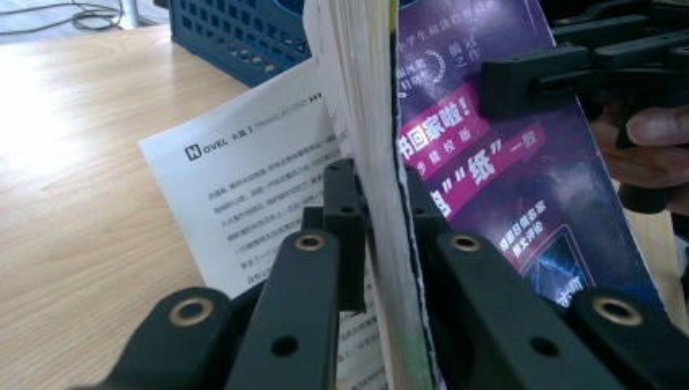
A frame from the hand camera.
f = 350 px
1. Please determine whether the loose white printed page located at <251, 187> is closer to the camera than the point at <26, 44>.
yes
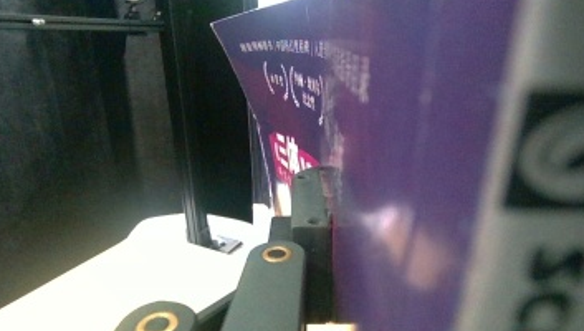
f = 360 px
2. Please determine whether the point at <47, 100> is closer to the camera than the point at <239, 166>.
yes
